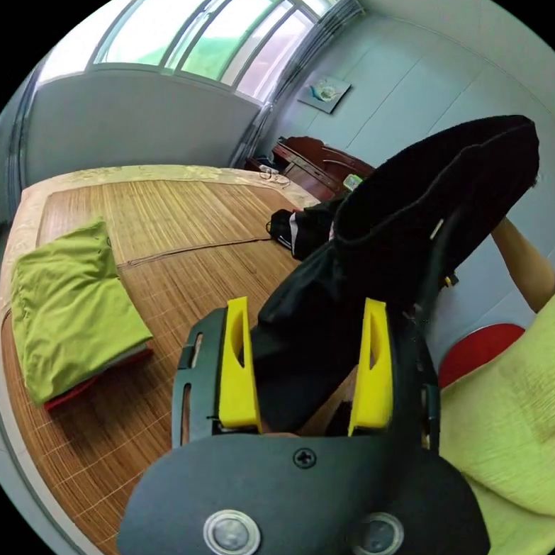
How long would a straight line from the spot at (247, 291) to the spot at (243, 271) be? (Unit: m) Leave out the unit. 0.11
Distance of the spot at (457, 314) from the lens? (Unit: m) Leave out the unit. 1.76
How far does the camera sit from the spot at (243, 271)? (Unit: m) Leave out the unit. 0.87
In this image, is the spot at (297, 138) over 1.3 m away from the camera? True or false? True.
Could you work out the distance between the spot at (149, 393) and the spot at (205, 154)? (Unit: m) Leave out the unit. 2.69
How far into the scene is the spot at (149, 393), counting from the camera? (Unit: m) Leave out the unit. 0.39
